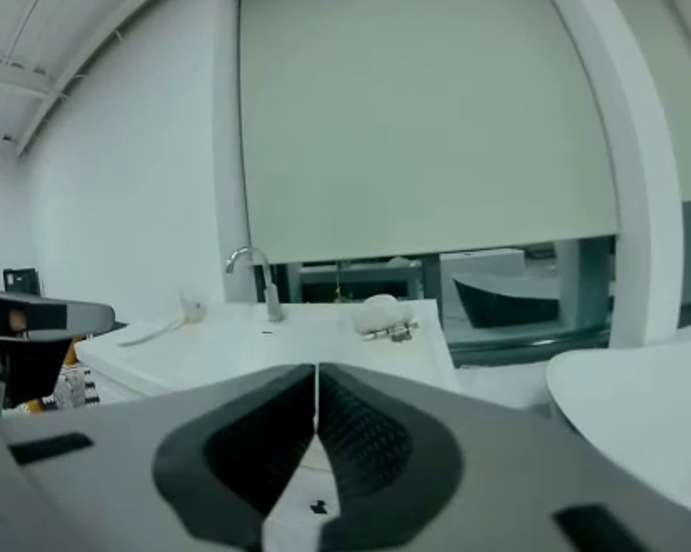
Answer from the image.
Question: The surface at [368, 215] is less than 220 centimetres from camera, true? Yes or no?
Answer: yes

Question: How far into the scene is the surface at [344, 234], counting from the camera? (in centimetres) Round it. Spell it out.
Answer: ninety-seven centimetres

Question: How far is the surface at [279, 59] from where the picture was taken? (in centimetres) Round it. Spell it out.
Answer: eighty-seven centimetres

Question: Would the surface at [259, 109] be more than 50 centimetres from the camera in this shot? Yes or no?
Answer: yes

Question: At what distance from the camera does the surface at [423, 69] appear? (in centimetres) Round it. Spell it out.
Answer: seventy-six centimetres

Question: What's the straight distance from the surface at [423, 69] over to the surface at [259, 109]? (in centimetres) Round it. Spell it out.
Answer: seventy-three centimetres

